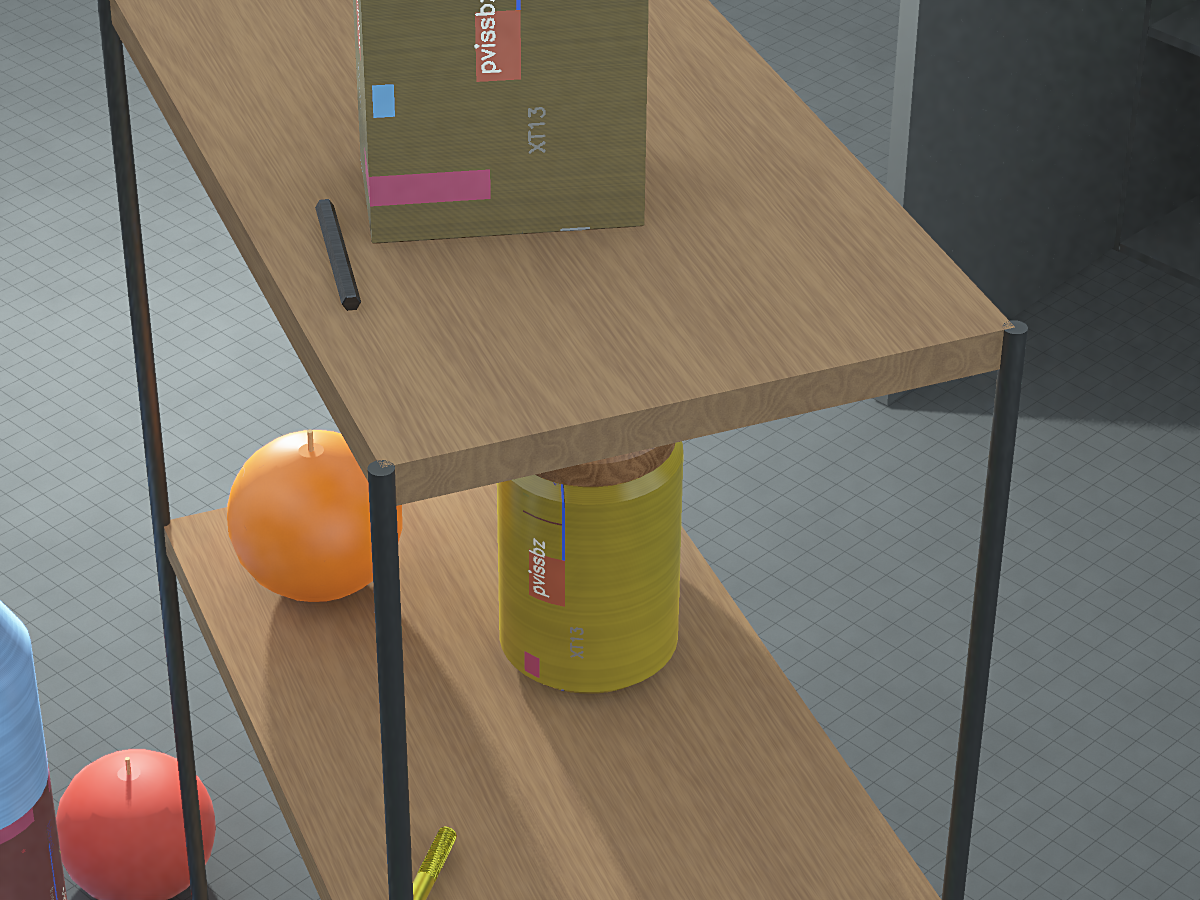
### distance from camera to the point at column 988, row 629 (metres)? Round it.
1.0 m

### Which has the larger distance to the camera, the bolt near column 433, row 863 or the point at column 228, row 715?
the point at column 228, row 715

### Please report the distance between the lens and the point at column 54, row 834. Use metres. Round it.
1.4 m

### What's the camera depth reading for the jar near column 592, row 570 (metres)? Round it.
1.2 m

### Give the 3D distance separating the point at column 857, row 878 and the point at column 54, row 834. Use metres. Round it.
0.5 m

